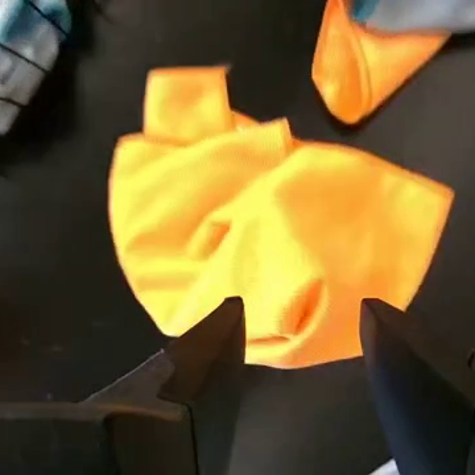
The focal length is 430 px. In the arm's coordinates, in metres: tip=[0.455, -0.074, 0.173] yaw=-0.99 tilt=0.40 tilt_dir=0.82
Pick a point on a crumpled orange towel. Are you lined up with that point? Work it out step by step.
Crumpled orange towel: at (261, 244)
Where the gripper would land: (308, 289)
Offset right in the image: about -0.024 m
Offset up in the image: about 0.022 m
Image right, in the arm's axes = (cos(yaw), sin(yaw)) = (cos(-0.99), sin(-0.99)) = (0.549, -0.836)
Image up, in the arm's axes = (-sin(yaw), cos(yaw)) = (0.836, 0.549)
Move = offset right * image right + offset up * image up = -0.024 * (0.549, -0.836) + 0.022 * (0.836, 0.549) = (0.005, 0.032) m
Goal = tip + move = (0.455, -0.074) + (0.005, 0.032) = (0.460, -0.042) m
Distance to move = sqrt(0.005^2 + 0.032^2) = 0.032 m
Lined up (within 0.02 m)? 0.032 >= 0.02, so no
